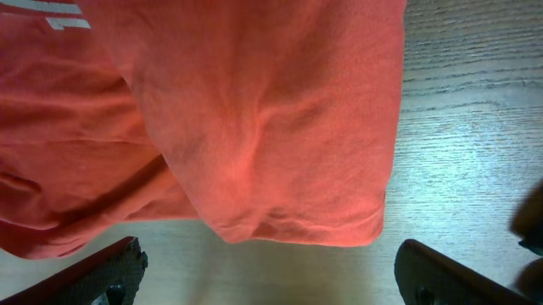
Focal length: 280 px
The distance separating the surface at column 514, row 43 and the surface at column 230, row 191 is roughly seventeen centimetres.
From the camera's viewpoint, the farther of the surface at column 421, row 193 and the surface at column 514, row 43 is the surface at column 421, row 193.
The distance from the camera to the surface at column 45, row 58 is fifteen centimetres.
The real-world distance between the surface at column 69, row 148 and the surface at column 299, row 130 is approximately fifteen centimetres.
